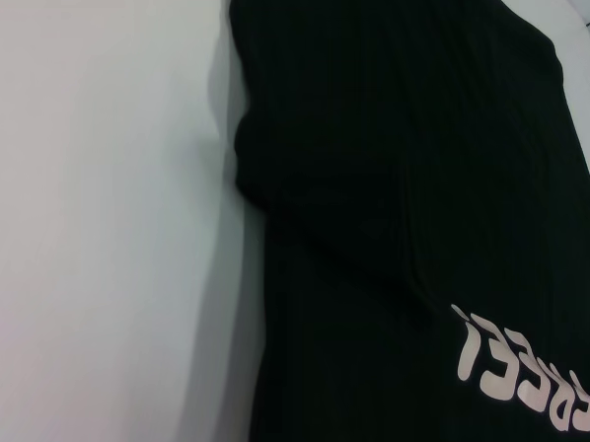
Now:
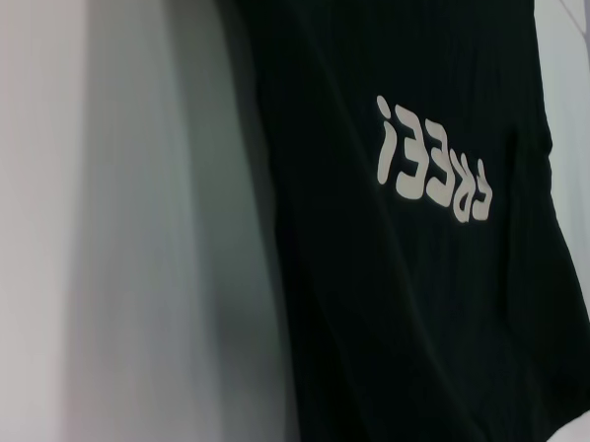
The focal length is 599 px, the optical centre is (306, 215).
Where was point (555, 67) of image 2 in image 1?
out of view
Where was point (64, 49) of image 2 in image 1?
out of view
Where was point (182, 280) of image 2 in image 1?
out of view
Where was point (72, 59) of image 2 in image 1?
out of view
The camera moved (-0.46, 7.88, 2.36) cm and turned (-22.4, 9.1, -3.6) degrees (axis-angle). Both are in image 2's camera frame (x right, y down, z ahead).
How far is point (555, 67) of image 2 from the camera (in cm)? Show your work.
Match in image 1: out of view, so can't triangulate
Depth ≈ 70.1 cm
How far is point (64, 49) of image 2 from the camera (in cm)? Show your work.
Match in image 1: out of view, so can't triangulate
Depth ≈ 17.0 cm
